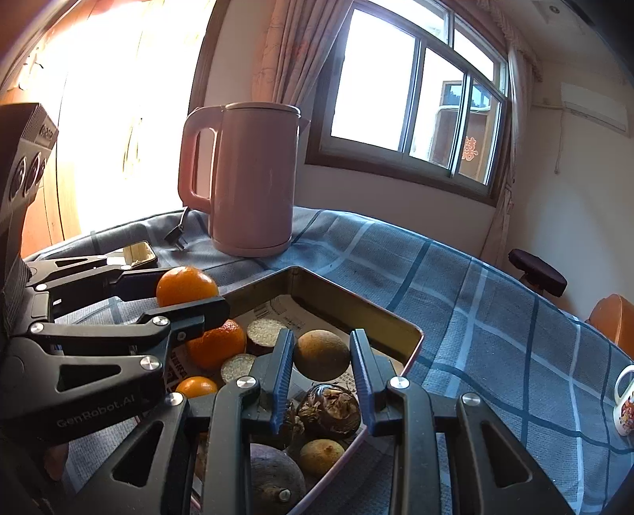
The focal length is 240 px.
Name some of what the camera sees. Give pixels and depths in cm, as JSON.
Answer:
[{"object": "small yellowish fruit", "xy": [322, 458], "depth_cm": 10.7}, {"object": "dark split fruit", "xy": [331, 410], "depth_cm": 13.5}]

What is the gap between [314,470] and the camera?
0.341ft

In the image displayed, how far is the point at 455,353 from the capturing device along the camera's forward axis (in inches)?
8.62

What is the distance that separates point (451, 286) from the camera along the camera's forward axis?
305 millimetres

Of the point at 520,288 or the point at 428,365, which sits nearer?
the point at 428,365

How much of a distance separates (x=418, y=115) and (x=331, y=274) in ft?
4.728

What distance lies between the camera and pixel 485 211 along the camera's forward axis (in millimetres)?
1716

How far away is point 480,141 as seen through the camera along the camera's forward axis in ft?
4.915

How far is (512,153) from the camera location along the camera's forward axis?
1.418 m

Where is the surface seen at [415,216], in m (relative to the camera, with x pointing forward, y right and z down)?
(1.444, 0.615, -0.363)

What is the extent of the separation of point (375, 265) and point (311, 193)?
0.868 metres

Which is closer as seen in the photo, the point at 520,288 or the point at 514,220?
the point at 520,288

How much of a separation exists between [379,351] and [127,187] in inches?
94.16

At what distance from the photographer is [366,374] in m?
0.084

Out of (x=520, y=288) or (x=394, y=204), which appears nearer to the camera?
(x=520, y=288)

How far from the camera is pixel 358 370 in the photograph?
0.093 m

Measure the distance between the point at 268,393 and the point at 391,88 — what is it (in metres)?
1.527

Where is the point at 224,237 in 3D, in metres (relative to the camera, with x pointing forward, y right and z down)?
(0.346, -0.145, -0.053)
